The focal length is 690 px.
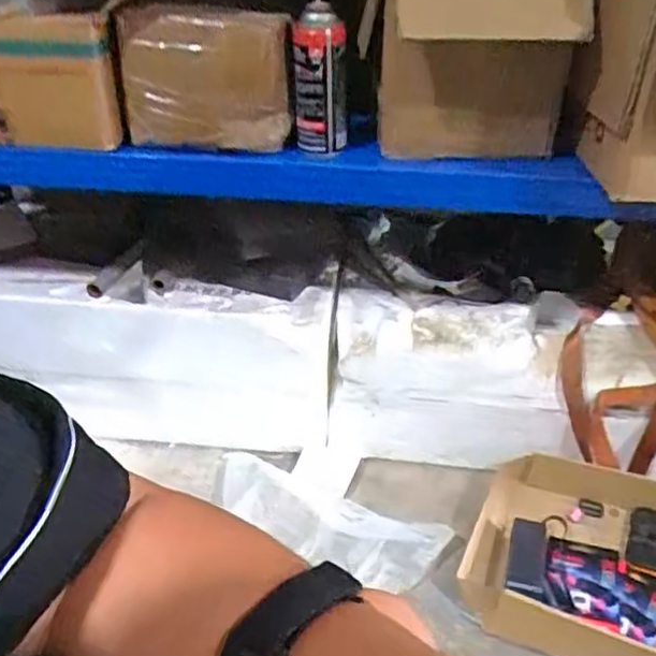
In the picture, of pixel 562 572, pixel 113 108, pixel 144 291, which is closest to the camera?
pixel 113 108

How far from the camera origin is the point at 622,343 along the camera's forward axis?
104.6cm

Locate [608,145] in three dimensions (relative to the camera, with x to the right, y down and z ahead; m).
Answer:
(0.331, -0.216, 0.817)

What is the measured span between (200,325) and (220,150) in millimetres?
314

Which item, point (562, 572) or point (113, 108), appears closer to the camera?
point (113, 108)

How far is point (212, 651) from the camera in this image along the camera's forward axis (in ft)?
0.882

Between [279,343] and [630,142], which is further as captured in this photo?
[279,343]

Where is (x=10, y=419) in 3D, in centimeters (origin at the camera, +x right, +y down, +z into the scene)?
(-14.5, 4.2, 31.9)

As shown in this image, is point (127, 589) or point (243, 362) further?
point (243, 362)

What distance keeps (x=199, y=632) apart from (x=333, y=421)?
0.878 meters

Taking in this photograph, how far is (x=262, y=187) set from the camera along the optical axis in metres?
0.903

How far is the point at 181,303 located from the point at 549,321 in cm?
57.0

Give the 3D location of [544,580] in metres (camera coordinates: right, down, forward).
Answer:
(0.316, 0.368, 1.000)

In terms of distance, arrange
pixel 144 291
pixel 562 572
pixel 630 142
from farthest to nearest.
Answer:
pixel 144 291, pixel 562 572, pixel 630 142

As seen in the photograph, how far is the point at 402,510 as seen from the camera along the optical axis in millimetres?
1179

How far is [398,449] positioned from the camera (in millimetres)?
1166

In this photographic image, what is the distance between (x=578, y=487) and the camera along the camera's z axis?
1105 millimetres

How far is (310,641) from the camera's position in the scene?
25.9 centimetres

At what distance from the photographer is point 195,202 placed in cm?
114.6

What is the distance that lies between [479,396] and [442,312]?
0.479 feet

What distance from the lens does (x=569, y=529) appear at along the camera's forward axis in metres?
1.039

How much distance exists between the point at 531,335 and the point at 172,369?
1.870 ft

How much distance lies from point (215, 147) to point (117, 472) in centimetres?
59.8
